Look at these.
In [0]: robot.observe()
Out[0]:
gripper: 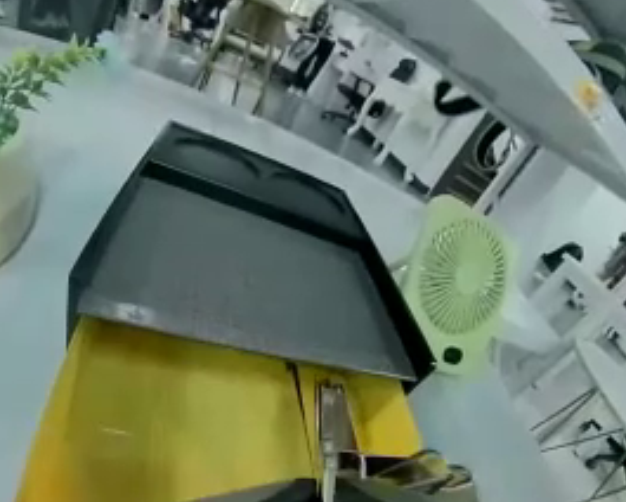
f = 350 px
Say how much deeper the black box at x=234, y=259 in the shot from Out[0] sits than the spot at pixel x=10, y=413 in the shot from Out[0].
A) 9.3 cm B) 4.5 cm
A
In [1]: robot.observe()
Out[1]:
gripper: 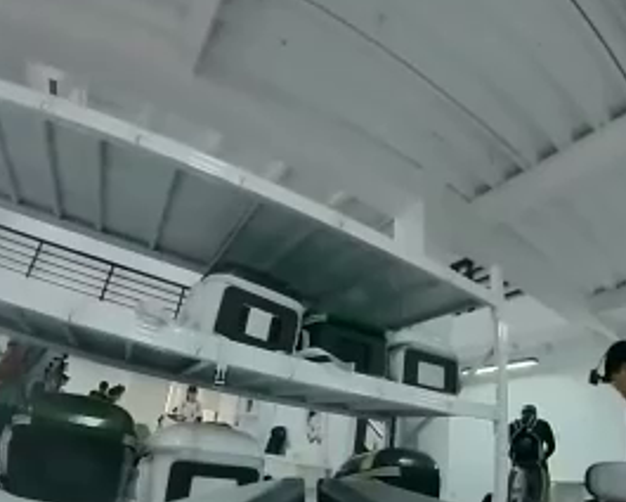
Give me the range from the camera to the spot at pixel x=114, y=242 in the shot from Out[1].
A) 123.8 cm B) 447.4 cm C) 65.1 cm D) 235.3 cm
A
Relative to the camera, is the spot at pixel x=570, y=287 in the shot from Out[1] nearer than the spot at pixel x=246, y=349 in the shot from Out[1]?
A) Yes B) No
B
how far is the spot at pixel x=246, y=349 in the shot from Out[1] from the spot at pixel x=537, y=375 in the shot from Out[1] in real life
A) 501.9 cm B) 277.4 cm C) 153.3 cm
A
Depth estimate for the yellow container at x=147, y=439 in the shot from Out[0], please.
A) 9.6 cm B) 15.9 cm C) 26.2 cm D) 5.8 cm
B
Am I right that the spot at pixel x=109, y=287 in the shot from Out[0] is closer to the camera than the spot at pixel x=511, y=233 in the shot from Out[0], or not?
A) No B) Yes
B
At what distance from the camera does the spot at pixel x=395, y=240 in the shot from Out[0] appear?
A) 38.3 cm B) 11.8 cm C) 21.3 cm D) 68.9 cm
D
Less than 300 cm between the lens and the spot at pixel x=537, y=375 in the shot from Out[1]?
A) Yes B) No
B
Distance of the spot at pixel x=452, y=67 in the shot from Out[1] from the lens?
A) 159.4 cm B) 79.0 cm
A
